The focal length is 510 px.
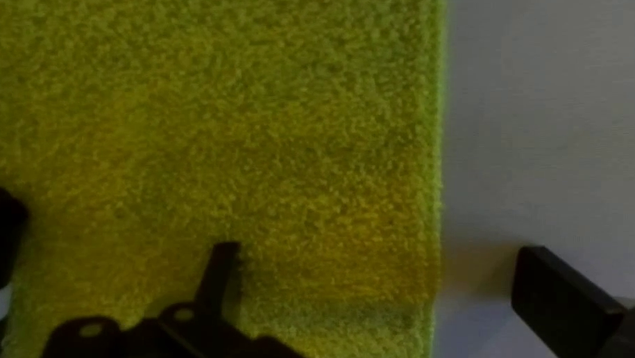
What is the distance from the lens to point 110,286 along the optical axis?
0.156 meters

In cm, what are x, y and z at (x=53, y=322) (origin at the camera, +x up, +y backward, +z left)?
(-4.7, -16.0, 8.6)

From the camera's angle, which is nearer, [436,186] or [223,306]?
[223,306]

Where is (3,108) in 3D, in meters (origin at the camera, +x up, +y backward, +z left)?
(0.020, -0.135, 0.087)

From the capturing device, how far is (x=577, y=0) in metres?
0.133

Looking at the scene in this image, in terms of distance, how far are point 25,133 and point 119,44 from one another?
38 millimetres

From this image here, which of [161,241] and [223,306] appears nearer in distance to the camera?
[223,306]

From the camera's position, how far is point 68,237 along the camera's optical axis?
149 millimetres

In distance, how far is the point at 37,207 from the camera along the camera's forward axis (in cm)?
14.5

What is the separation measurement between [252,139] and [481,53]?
0.064 m

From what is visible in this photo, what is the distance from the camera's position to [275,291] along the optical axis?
6.21 inches

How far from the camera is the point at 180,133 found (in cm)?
14.0

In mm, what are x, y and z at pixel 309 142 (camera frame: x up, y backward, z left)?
(10, -143, 3)

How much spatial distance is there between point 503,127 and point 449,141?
0.015 meters

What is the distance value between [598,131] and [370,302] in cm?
8.1

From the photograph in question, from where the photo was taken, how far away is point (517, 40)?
13.6 centimetres

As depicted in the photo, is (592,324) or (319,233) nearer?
(592,324)

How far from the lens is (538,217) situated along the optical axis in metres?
0.156

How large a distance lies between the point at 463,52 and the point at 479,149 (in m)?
0.028

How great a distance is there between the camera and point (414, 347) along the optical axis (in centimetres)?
16.7
